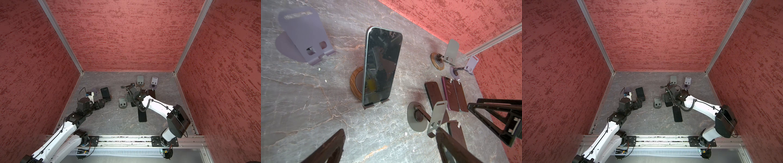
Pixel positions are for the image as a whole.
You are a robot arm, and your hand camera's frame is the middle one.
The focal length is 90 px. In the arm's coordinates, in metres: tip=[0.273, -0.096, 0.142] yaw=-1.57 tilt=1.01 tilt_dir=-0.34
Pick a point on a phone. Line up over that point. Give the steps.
Phone: at (380, 66)
Where the gripper would land: (360, 131)
Error right in the picture: about 0.003 m
Error up in the picture: about 0.103 m
Picture right, in the arm's axes = (cos(yaw), sin(yaw)) = (cos(-1.57), sin(-1.57)) = (0.001, -1.000)
Picture up, in the arm's axes = (-sin(yaw), cos(yaw)) = (1.000, 0.001)
Move = error right * picture right + error up * picture up = 0.003 * (0.001, -1.000) + 0.103 * (1.000, 0.001) = (0.103, -0.003) m
Goal = tip + move = (0.273, -0.096) + (0.103, -0.003) = (0.376, -0.099) m
Length of the move = sqrt(0.103^2 + (-0.003)^2) = 0.103 m
Lined up already (within 0.02 m)? 0.103 >= 0.02, so no
